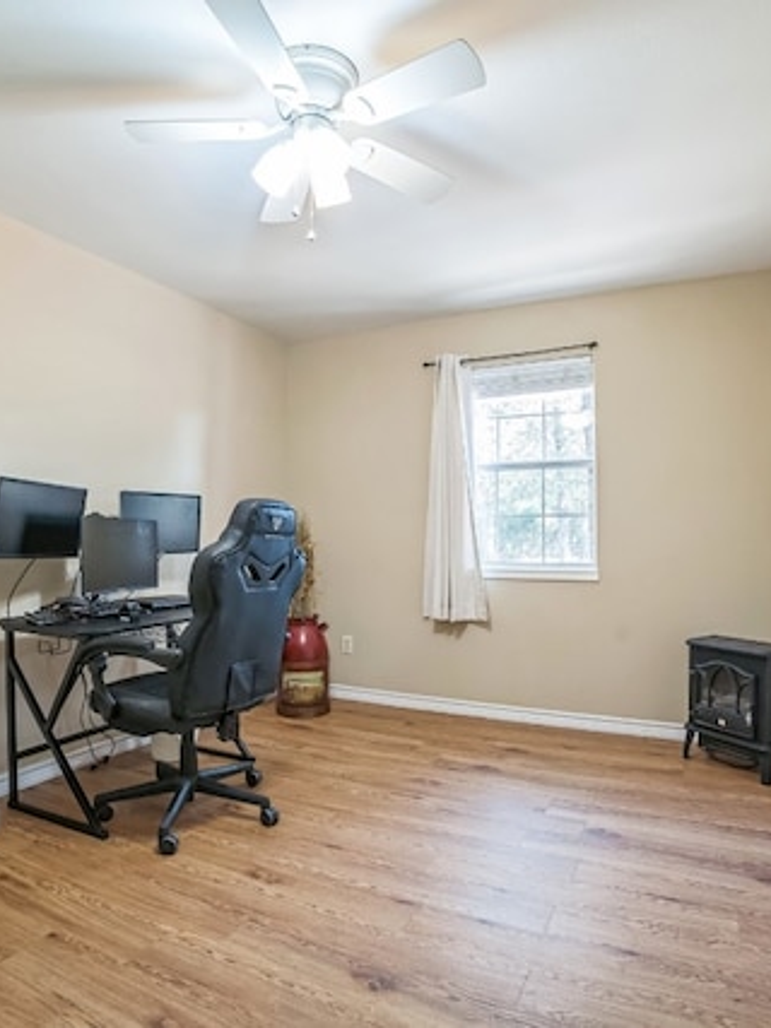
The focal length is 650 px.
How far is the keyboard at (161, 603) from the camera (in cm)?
300.3
